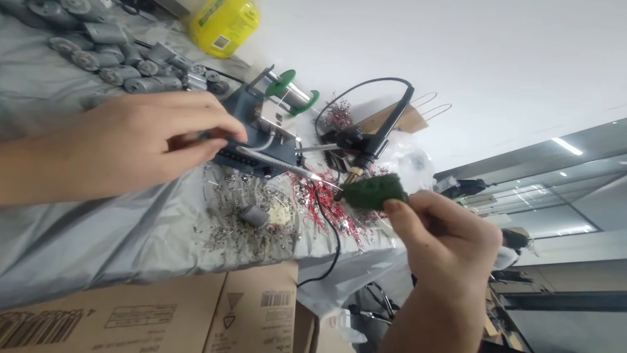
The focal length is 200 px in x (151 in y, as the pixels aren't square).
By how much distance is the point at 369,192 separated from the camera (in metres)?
0.19

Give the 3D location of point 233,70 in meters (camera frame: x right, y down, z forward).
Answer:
(-0.185, -0.325, 0.410)

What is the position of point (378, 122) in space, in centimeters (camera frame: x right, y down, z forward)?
(23.6, -26.2, 70.5)

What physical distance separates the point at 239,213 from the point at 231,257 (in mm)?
60

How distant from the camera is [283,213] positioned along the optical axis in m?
0.31

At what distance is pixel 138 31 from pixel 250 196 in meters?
0.37

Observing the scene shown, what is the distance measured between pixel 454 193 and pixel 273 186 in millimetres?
1939

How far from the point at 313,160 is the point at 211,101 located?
35.2 cm

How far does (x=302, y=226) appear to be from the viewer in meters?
0.33

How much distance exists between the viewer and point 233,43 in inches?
14.29

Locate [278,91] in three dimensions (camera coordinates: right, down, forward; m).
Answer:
(-0.058, -0.186, 0.305)

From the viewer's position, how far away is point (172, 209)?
0.20 m

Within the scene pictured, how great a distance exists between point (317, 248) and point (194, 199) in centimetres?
21.0

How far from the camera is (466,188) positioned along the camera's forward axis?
1731 mm

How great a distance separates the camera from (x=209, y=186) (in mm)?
238

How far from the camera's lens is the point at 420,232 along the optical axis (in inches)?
6.67

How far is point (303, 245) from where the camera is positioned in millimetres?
307
